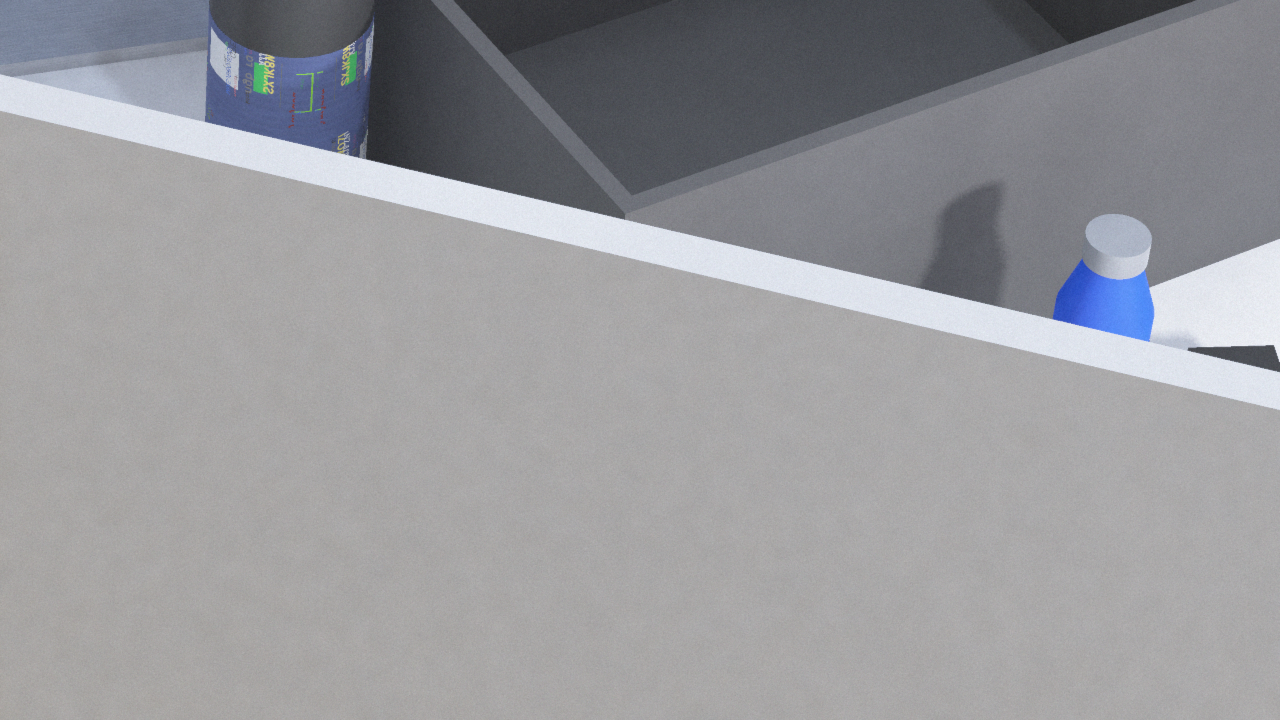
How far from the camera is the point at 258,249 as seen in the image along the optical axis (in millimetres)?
1952

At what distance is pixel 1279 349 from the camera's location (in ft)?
8.24

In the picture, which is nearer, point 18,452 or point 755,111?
point 18,452

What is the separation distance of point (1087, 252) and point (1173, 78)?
0.451ft

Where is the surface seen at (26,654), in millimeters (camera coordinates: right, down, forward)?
(-250, 120, 2129)

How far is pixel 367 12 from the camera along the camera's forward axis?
2388mm

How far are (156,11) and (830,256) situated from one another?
0.42 meters

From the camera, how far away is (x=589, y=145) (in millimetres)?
2578

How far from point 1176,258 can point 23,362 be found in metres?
0.72

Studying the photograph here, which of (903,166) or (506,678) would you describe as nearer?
(506,678)

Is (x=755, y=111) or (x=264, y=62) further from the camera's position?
(x=755, y=111)

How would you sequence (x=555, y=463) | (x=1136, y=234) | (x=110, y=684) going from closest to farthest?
(x=555, y=463) < (x=110, y=684) < (x=1136, y=234)

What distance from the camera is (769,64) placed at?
8.651 ft

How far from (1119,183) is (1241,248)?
0.12 m

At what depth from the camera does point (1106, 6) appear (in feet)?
8.62

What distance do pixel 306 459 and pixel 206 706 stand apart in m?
0.15

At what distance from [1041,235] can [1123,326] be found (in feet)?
0.39

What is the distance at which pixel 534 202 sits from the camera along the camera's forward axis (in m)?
1.93

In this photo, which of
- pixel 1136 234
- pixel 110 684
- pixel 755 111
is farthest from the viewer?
pixel 755 111

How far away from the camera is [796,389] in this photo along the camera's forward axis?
192.8 cm

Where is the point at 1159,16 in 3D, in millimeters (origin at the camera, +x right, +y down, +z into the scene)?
(241, -159, 2419)

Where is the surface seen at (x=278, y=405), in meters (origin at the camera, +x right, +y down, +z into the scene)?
(-0.139, 0.017, 2.002)

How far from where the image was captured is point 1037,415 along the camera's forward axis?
75.06 inches
